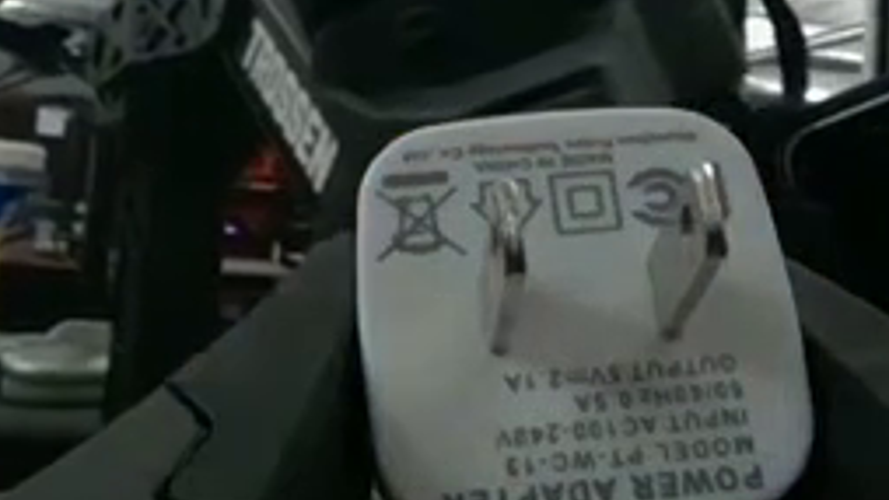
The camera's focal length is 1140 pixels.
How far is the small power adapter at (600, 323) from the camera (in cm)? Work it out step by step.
Actual size: about 3.3 cm
Opposite edges: (361, 355), (791, 298)
Apparent size = sqrt((791 - 361)^2 + (355 - 298)^2) = 434 px
Distance = focal length * actual size / apparent size = 1140 * 3.3 / 434 = 8.7 cm
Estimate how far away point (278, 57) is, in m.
0.397
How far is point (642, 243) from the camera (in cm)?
8.8
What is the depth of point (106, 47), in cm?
50.7
